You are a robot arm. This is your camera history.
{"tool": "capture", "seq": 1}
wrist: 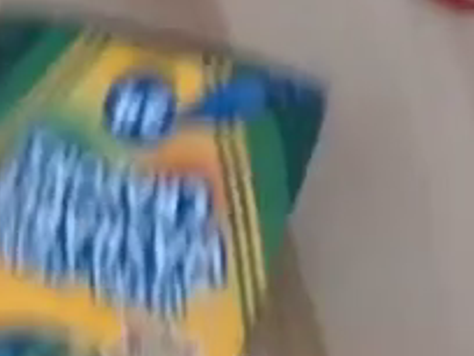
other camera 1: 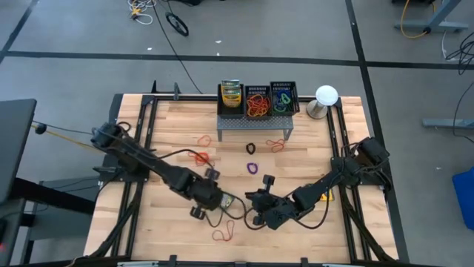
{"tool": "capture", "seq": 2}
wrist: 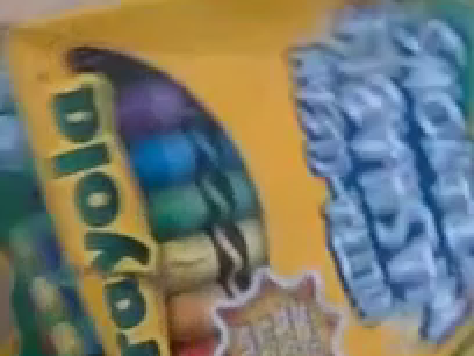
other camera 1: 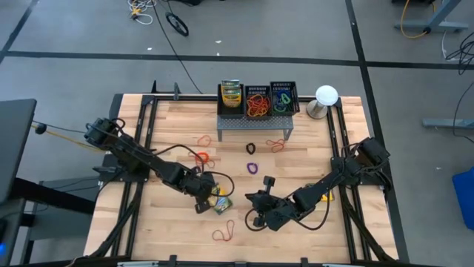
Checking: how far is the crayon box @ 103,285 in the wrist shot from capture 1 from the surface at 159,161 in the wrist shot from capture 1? 2.7 cm.
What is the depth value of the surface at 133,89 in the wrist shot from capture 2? 11.2 cm.
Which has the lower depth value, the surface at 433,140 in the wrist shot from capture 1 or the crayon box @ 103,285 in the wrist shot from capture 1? The crayon box @ 103,285 in the wrist shot from capture 1.
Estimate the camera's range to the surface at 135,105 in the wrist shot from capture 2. 11.2 cm.
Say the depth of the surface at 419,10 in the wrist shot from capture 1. 18.8 cm.
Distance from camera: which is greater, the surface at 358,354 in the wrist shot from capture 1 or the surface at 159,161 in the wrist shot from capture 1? The surface at 358,354 in the wrist shot from capture 1.
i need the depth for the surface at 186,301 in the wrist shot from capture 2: 11.2 cm.
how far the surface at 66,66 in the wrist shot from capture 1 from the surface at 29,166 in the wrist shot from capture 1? 2.2 cm.
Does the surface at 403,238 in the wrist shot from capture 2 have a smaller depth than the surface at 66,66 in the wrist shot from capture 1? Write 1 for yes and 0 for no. 1
